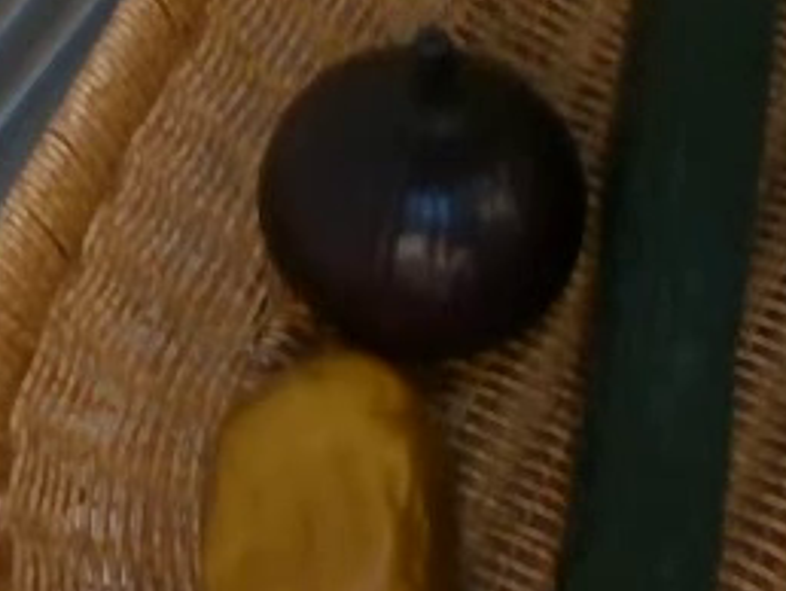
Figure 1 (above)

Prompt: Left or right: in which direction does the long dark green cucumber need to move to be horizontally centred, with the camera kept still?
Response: left

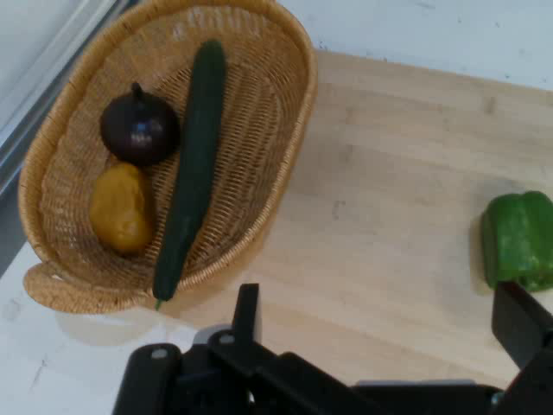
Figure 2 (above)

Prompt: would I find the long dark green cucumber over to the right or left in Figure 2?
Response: left

